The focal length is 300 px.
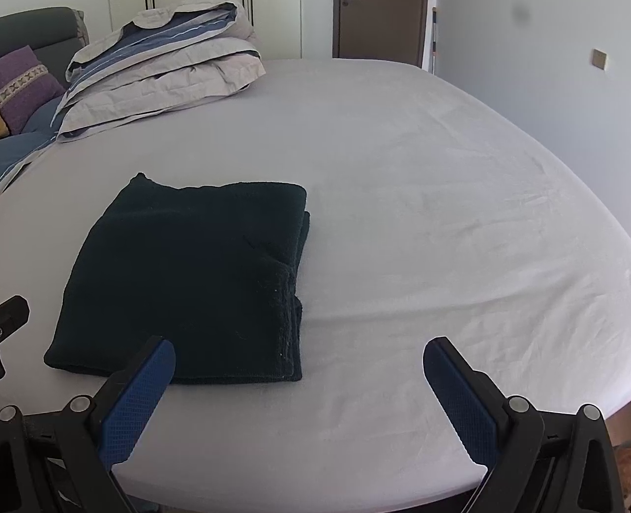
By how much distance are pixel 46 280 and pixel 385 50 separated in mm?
3039

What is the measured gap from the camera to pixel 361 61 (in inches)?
48.28

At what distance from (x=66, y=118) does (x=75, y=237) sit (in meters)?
0.636

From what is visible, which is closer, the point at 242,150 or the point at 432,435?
the point at 432,435

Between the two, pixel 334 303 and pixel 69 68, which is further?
pixel 69 68

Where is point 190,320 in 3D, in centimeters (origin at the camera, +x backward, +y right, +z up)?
(-22.4, -9.9, -5.2)

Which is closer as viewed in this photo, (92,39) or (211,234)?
(211,234)

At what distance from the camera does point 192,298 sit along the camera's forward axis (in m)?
0.237

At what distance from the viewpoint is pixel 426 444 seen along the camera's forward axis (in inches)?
7.33

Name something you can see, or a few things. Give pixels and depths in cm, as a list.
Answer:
- garment (193, 280): 25.0 cm

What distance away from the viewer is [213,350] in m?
0.211

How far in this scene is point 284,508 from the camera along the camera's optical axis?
0.154 metres

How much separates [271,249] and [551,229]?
16.76 inches

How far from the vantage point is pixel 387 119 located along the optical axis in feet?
2.121

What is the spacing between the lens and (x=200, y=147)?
1.746 ft

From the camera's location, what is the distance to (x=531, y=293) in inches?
11.38

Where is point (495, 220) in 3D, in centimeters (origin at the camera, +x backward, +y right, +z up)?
(-38.5, 26.1, 5.1)

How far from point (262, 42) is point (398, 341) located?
2.394m
